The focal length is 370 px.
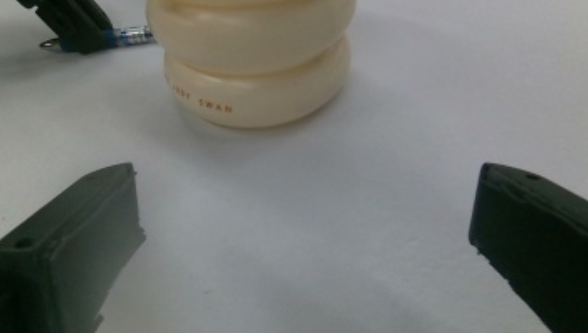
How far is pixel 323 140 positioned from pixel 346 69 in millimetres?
42

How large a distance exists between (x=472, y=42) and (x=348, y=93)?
0.319ft

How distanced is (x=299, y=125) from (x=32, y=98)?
0.166m

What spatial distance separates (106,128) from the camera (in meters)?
0.191

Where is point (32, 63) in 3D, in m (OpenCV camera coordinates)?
(-0.182, -0.072, 0.238)

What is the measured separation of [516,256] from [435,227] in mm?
65

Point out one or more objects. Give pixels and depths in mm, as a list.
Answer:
- cream pen holder (256, 39): 144 mm

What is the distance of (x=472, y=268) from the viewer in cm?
13.7

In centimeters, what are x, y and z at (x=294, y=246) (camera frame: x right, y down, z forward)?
(0.0, 3.1, 14.3)

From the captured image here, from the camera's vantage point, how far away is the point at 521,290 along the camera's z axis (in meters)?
0.084

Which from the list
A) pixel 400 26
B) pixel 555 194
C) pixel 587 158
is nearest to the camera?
pixel 555 194

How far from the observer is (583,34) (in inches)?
9.43

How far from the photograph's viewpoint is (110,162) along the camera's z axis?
174mm

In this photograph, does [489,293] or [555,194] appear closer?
[555,194]

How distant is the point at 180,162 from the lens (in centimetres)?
17.3

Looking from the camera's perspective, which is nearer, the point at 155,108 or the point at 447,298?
the point at 447,298

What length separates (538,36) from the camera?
240 mm

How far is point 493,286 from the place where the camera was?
13.2 cm
